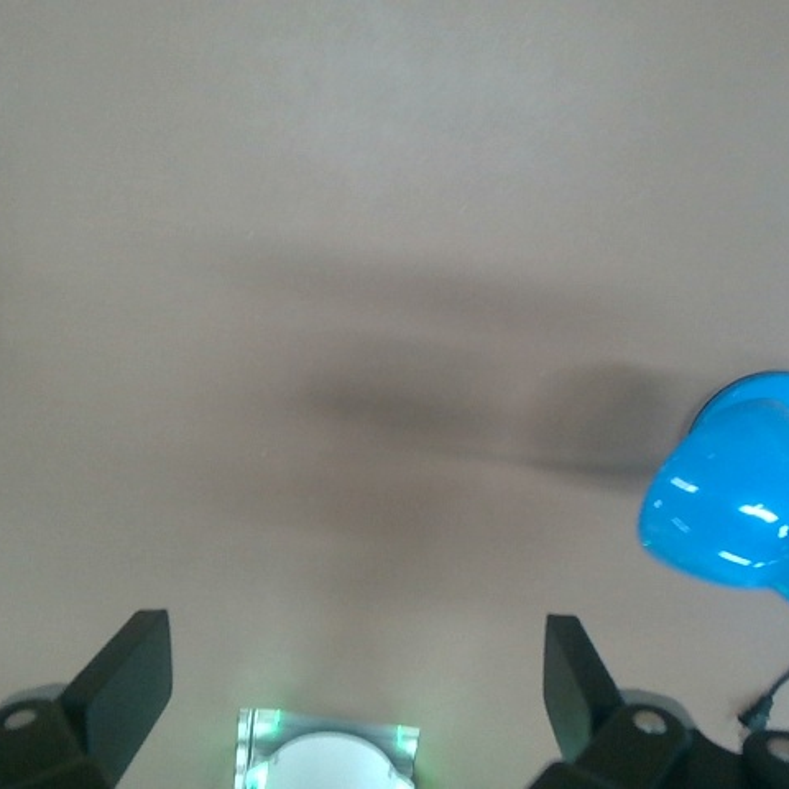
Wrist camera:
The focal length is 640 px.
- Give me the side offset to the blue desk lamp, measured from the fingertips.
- right: 19.2 centimetres
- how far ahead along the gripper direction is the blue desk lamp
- about 15.1 centimetres
